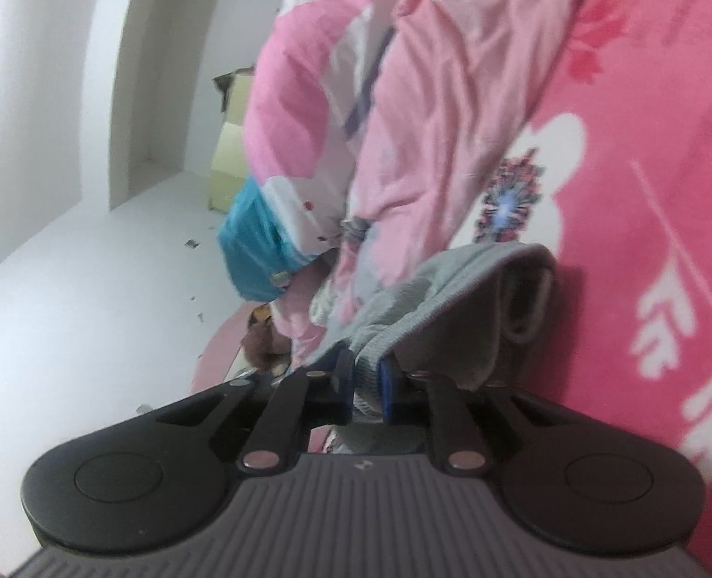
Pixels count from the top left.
Query: Which is nearer to the camera, would you say: point (219, 178) or point (166, 495)?
Result: Point (166, 495).
Query: For this image, determine the depth of point (220, 180). No need to be exact.
Result: Roughly 2.5 metres.
Query: which is deeper point (585, 79) or point (136, 370)
Result: Point (136, 370).
Query: Tell me how much more distant point (215, 251) is than point (422, 17). No need to be exact.
Result: Roughly 2.0 metres.
Query: Roughly how far is point (136, 370) from point (215, 251) in the actual scene? No need to be exact.
Result: Roughly 1.1 metres.
